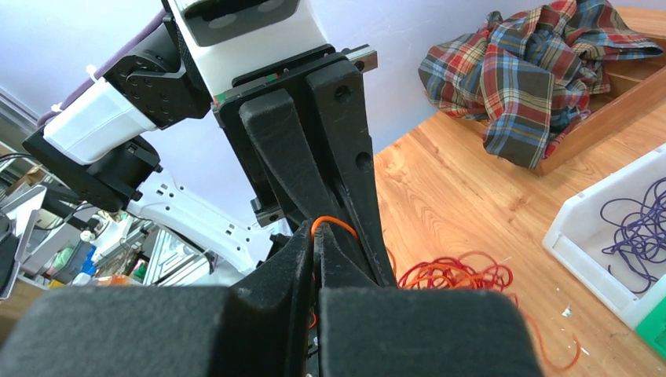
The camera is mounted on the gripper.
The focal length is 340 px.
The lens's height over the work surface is 446 mm.
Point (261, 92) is 407 mm above the work surface.
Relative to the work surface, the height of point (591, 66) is 70 mm.
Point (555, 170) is 0 mm above the work surface.
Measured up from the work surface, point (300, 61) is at 405 mm.
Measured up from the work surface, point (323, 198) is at 357 mm.
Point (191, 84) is 413 mm above the work surface.
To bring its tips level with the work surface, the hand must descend 353 mm.
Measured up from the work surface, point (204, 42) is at 434 mm.
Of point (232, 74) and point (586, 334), point (232, 74) is higher.
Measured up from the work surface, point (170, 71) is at 426 mm.
